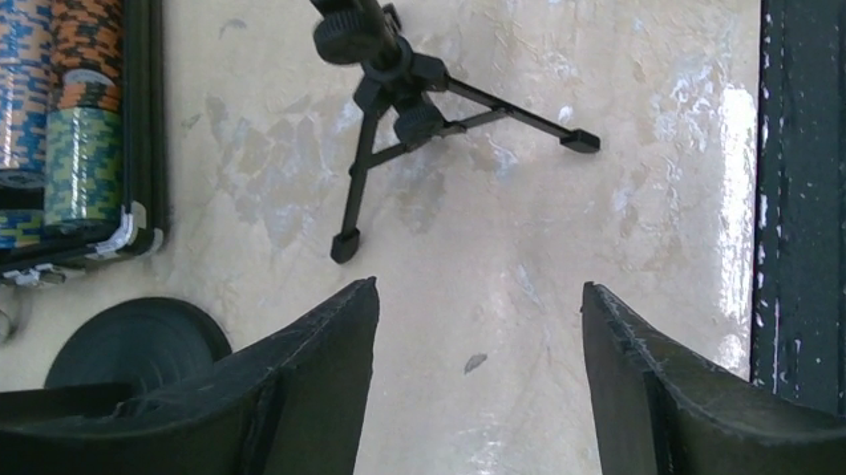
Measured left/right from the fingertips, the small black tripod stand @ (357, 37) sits 4 centimetres left.
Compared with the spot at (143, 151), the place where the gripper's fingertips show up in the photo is lower.
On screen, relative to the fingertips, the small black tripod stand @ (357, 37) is higher.
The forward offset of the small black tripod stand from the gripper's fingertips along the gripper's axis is 8 centimetres.
